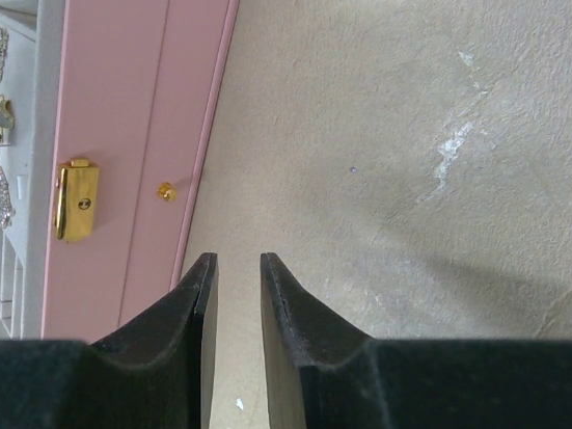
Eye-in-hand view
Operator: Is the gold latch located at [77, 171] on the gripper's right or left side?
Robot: Left
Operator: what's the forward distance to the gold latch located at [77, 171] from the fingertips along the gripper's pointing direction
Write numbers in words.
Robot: Five centimetres
